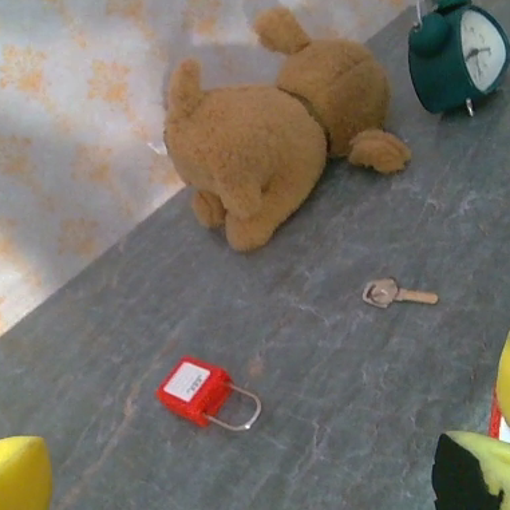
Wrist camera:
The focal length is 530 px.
Taking the teddy bear as the fixed target, in which direction, right or left, must the key travel within the frame?
[A] left
[B] right
A
Is the key to the right of the loose padlock or to the left of it, in the image?
[A] left
[B] right
B
Considering only the image's vertical axis, to reach the teddy bear, which way does the loose padlock need to move?
[A] down
[B] up
B
in the photo, does the loose padlock have to go down or up to get to the key?
[A] up
[B] down
A
fingertips past the teddy bear after moving the gripper 90 cm forward?
[A] No
[B] Yes
B
